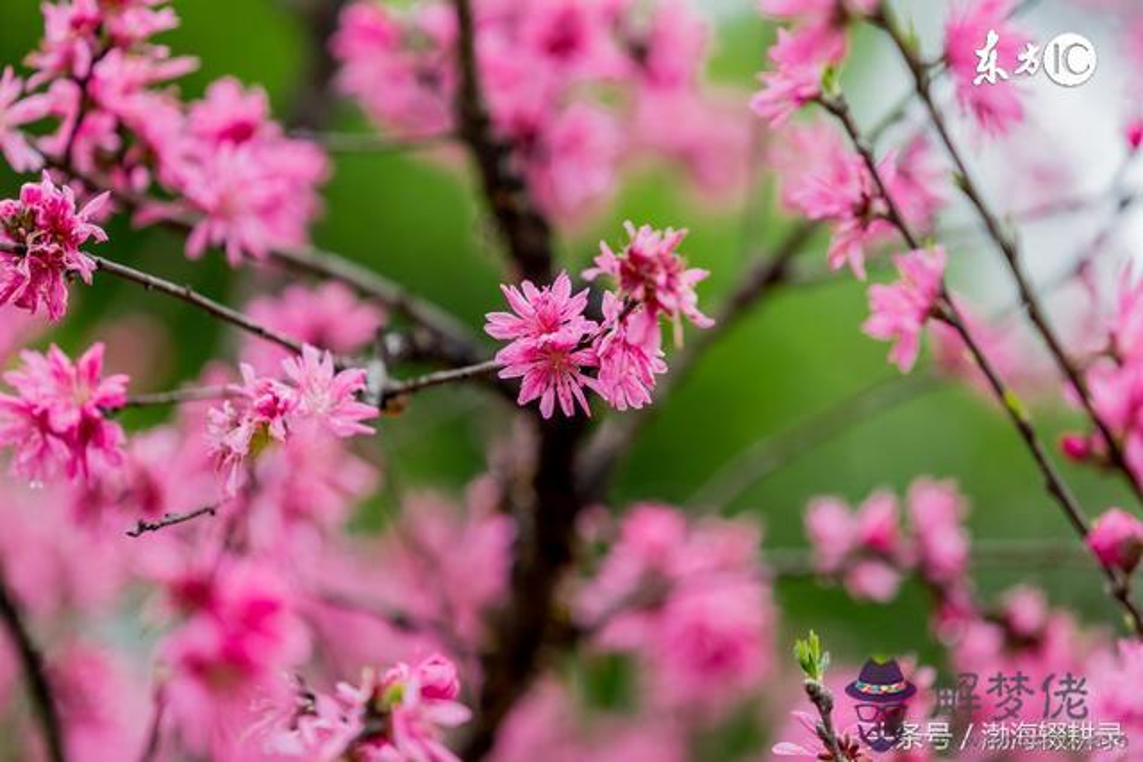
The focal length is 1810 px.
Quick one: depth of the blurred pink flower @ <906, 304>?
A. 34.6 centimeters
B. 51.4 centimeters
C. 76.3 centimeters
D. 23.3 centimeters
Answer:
C
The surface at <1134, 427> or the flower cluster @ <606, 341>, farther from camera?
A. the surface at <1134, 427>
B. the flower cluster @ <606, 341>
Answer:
A
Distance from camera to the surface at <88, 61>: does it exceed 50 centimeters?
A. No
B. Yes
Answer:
B
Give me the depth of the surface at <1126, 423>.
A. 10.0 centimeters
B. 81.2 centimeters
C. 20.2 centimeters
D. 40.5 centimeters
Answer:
B
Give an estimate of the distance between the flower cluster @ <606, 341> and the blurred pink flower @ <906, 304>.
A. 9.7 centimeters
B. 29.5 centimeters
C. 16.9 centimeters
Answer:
C
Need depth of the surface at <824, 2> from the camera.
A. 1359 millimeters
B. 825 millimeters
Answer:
B
